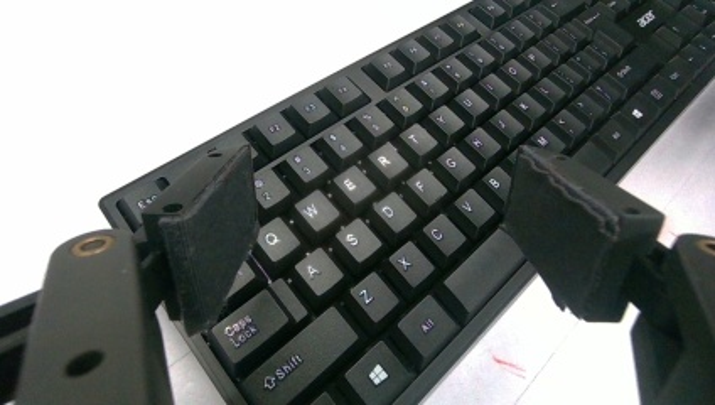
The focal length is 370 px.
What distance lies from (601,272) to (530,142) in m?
0.111

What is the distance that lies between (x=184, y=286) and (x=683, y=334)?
0.291 ft

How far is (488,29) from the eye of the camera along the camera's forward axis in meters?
0.208

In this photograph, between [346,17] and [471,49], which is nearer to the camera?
[471,49]

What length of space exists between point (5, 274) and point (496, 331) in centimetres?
18.8

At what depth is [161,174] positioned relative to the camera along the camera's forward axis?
140 millimetres

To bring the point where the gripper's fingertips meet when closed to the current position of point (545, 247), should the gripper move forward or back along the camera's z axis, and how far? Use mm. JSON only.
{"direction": "back", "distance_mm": 18}

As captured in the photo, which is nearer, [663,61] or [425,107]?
[425,107]

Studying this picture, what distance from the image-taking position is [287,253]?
13.1cm

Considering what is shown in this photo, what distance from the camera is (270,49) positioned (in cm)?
20.4

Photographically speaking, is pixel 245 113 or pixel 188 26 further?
pixel 188 26

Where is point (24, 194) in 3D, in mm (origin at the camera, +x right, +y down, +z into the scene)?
(-136, -3, 148)

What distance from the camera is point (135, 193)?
5.28 inches

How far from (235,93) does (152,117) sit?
1.59 inches

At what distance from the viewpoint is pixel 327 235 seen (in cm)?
13.9

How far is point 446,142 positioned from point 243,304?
4.26 inches

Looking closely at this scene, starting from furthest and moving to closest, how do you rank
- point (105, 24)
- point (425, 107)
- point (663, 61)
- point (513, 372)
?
point (663, 61), point (105, 24), point (425, 107), point (513, 372)

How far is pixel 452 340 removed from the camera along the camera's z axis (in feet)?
0.426

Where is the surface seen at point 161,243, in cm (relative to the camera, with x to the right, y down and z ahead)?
(-3.9, 0.8, 7.3)

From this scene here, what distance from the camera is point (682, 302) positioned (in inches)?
2.35

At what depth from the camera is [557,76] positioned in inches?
7.63

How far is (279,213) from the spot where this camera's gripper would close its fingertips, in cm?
4.9

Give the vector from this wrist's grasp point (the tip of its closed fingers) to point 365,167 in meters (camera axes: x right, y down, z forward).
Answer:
(-0.002, -0.010, 0.047)

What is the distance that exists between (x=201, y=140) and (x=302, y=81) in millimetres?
62

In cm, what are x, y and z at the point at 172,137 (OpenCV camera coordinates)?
(-8.6, -3.0, 16.9)

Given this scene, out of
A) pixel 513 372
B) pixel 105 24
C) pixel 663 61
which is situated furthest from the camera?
pixel 663 61

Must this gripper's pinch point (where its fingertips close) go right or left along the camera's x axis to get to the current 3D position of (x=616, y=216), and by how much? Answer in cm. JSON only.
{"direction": "right", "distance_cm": 4.6}
